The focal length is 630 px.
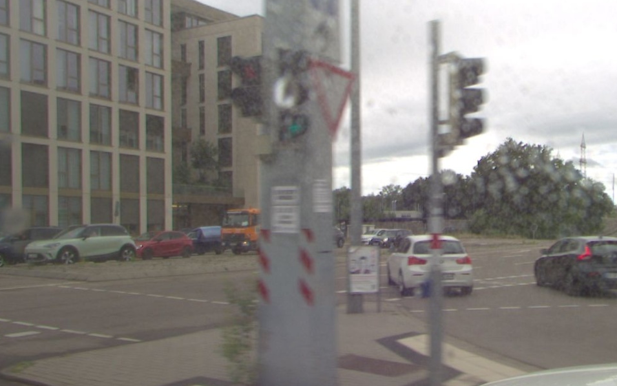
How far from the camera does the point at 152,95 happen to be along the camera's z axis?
190 feet

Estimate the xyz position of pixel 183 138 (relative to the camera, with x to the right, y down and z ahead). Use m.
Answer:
(-13.52, -5.69, 73.42)

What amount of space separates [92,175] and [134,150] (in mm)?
4520

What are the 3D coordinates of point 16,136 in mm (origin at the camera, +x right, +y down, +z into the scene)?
(-20000, -3633, 47703)

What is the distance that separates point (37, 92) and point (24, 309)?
131ft

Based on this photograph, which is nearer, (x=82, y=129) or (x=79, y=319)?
(x=79, y=319)

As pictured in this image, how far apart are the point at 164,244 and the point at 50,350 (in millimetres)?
24603

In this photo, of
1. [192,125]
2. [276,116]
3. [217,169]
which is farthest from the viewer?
[192,125]

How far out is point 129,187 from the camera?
5544 cm

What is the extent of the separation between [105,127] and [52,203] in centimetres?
787

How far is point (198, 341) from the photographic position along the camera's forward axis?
29.7 feet

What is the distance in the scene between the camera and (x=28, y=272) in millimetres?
20987

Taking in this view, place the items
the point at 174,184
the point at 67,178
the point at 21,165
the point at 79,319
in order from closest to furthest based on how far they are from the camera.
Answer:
the point at 79,319
the point at 21,165
the point at 67,178
the point at 174,184

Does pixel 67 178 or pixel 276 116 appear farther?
pixel 67 178

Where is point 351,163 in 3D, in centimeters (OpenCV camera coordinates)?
(84, -54, 1222)

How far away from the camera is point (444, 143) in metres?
6.09

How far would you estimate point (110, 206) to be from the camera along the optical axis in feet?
176

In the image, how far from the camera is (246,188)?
228 ft

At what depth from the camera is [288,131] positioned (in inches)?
226

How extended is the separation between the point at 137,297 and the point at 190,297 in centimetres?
115

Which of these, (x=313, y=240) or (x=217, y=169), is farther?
(x=217, y=169)

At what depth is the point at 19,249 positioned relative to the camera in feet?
89.2

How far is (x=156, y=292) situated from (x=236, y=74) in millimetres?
10848
